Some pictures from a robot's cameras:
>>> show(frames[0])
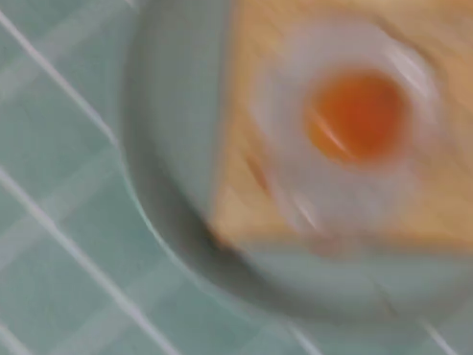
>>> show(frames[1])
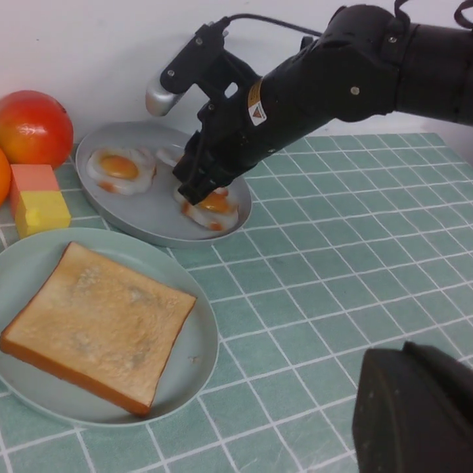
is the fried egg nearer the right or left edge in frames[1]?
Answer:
left
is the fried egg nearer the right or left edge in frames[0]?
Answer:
right
